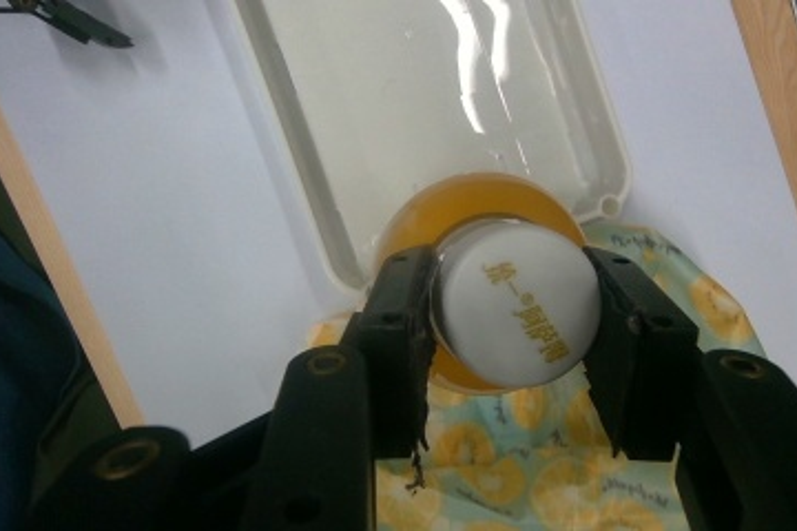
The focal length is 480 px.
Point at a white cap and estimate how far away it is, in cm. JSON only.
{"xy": [514, 293], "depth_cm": 9.2}
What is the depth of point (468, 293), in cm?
9.2
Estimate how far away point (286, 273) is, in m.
0.317
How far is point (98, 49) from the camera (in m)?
0.294
